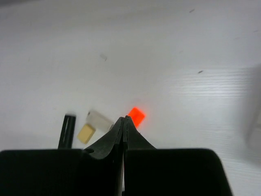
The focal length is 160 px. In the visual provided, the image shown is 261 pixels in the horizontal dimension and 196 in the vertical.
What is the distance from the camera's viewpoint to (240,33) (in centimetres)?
25.6

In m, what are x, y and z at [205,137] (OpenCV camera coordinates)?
(0.117, 0.060, 0.252)

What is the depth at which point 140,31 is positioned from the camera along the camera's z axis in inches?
12.15

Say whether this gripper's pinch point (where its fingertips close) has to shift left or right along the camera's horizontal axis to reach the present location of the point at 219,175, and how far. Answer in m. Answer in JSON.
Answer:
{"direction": "right", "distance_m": 0.022}

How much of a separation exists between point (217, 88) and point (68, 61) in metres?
0.297

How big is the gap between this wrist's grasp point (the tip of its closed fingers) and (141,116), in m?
0.128

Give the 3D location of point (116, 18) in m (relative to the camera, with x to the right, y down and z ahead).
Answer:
(-0.030, -0.165, 0.328)

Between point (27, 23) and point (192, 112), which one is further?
point (27, 23)

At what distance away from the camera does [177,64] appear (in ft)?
0.917

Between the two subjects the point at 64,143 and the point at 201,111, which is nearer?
the point at 201,111

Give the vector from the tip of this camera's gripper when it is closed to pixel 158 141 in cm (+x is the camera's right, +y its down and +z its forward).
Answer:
(5.1, 5.3, 12.4)

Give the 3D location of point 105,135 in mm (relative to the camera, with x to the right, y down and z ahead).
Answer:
(-16, 22, 100)

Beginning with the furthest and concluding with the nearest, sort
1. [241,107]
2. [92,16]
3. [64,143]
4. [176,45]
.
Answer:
[92,16]
[64,143]
[176,45]
[241,107]

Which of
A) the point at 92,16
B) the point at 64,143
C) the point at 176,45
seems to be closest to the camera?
the point at 176,45

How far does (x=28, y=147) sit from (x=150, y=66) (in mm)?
316

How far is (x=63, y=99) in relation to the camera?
1.120ft

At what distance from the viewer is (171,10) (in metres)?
0.295

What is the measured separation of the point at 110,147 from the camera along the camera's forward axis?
7.9 centimetres

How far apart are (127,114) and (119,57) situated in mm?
112

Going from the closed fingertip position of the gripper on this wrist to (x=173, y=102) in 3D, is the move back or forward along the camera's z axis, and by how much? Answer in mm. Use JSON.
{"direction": "forward", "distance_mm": 124}

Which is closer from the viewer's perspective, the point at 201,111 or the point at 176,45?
the point at 201,111

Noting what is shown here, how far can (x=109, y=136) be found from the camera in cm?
9.7

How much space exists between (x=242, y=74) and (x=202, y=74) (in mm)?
58

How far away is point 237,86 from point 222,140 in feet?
0.285

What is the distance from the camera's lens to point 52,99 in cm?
35.1

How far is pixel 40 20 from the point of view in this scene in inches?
15.55

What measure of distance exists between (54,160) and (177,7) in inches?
13.08
